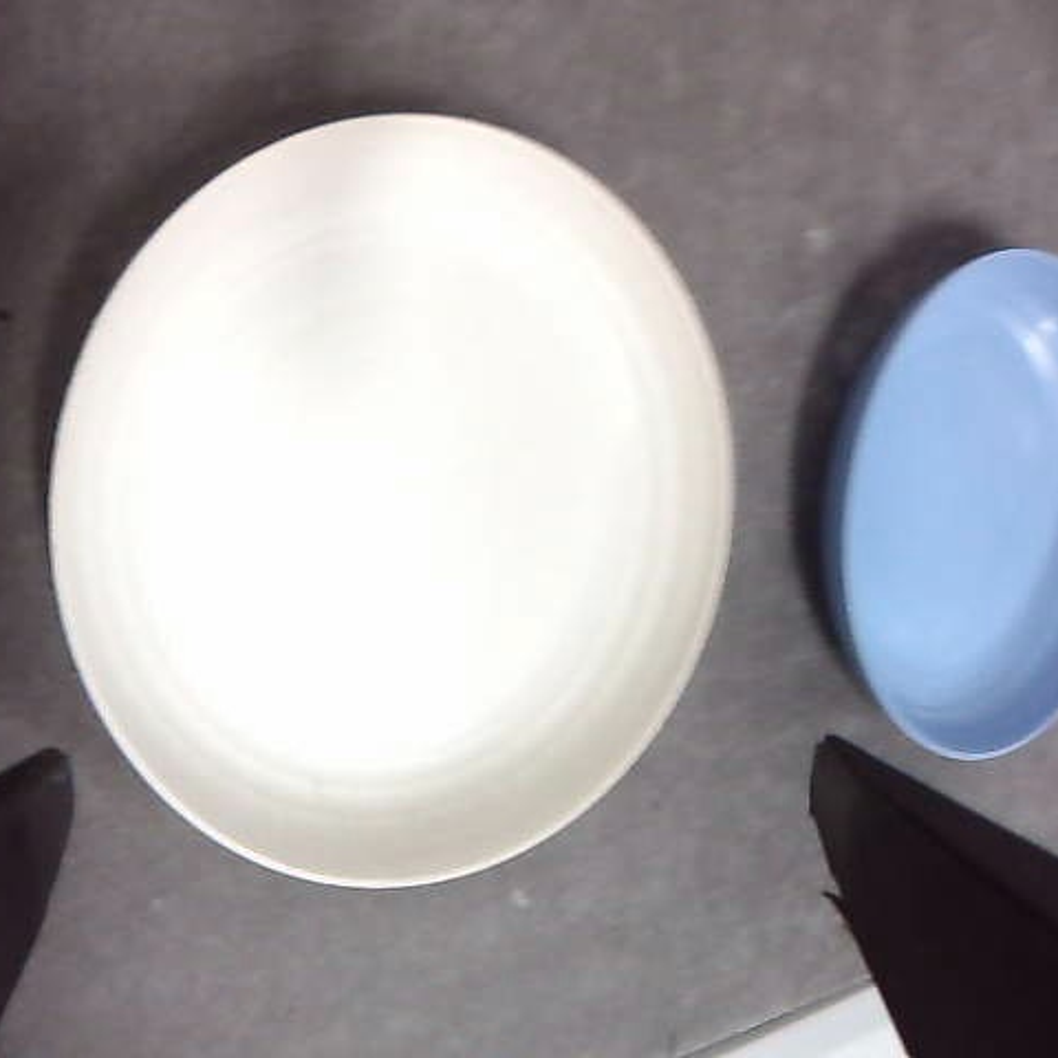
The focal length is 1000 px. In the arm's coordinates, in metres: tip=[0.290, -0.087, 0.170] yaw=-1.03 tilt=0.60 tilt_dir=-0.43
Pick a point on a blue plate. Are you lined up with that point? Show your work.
Blue plate: pixel (981, 519)
Going straight down, the gripper lands at: (166, 636)
Offset right in the picture ≈ 0.336 m
Offset up in the picture ≈ 0.023 m
Picture right, in the arm's axes = (cos(yaw), sin(yaw)) = (cos(-1.03), sin(-1.03)) = (0.515, -0.857)
Picture up, in the arm's axes = (-sin(yaw), cos(yaw)) = (0.857, 0.515)
Move = offset right × picture right + offset up × picture up = 0.336 × (0.515, -0.857) + 0.023 × (0.857, 0.515) = (0.193, -0.276) m
New position = tip + move = (0.290, -0.087) + (0.193, -0.276) = (0.483, -0.363) m
Length of the move = √(0.193² + (-0.276)²) = 0.337 m
Lined up (within 0.02 m)? 0.337 ≥ 0.02, so no
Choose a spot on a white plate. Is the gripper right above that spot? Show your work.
White plate: pixel (393, 474)
Going straight down, the gripper lands at: (166, 636)
Offset right in the picture ≈ 0.066 m
Offset up in the picture ≈ 0.041 m
Picture right, in the arm's axes = (cos(yaw), sin(yaw)) = (cos(-1.03), sin(-1.03)) = (0.515, -0.857)
Picture up, in the arm's axes = (-sin(yaw), cos(yaw)) = (0.857, 0.515)
Move = offset right × picture right + offset up × picture up = 0.066 × (0.515, -0.857) + 0.041 × (0.857, 0.515) = (0.069, -0.035) m
New position = tip + move = (0.290, -0.087) + (0.069, -0.035) = (0.359, -0.122) m
Length of the move = √(0.069² + (-0.035)²) = 0.077 m
Lined up (within 0.02 m)? 0.077 ≥ 0.02, so no
